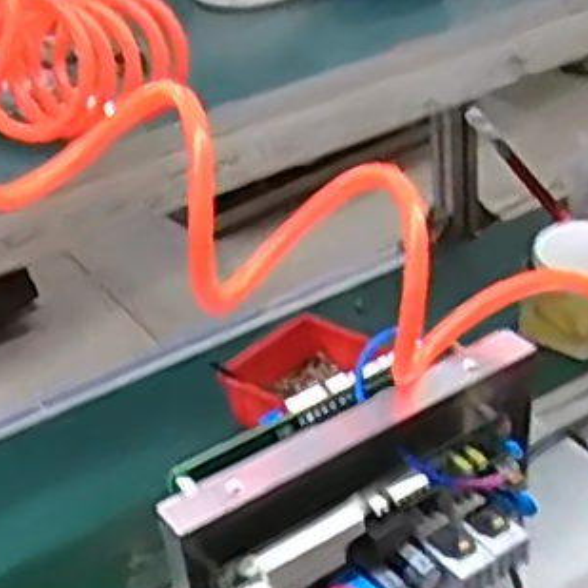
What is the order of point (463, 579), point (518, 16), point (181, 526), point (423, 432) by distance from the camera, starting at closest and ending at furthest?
point (181, 526)
point (463, 579)
point (423, 432)
point (518, 16)

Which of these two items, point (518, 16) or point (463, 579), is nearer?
point (463, 579)

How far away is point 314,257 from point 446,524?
0.74 metres

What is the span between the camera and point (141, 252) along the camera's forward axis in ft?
4.04

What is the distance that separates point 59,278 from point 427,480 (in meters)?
0.95

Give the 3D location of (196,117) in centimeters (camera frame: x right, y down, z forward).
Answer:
(-3.6, -6.5, 41.9)

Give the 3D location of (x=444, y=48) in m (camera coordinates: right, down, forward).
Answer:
(0.120, -0.196, 0.916)

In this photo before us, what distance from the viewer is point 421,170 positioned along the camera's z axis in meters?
1.37

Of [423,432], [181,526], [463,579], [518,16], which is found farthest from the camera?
[518,16]

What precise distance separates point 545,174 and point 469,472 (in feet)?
3.47

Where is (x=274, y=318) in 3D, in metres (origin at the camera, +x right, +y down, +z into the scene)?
(-0.021, 0.028, 1.247)

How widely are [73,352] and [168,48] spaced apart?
0.74m

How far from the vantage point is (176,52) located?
679 mm

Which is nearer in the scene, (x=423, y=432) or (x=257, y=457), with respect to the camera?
(x=257, y=457)

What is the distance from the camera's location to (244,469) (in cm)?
44.9

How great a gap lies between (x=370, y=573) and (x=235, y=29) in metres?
0.59

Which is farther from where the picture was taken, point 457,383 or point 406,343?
point 457,383

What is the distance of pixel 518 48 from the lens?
89.8 centimetres

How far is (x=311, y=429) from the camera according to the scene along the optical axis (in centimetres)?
47.0

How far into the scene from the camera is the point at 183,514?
42.6 centimetres

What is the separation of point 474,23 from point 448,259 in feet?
1.79

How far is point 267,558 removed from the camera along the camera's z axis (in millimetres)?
448

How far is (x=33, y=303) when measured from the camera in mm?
1354
